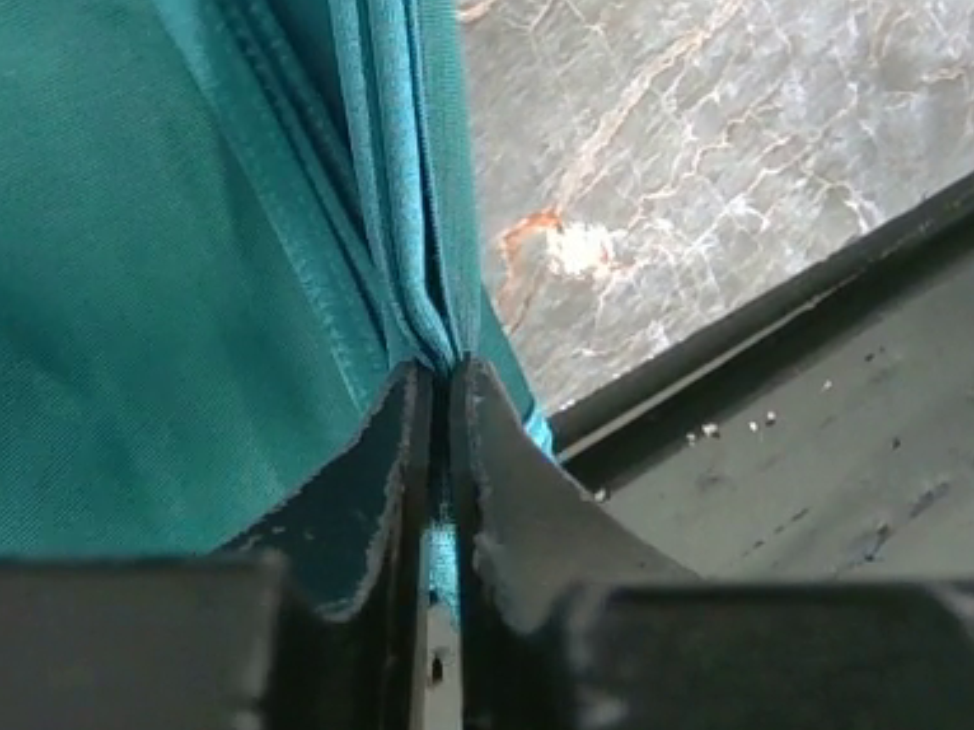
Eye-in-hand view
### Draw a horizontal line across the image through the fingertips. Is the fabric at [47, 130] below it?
no

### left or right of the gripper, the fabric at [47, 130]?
left

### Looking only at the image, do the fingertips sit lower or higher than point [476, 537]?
higher

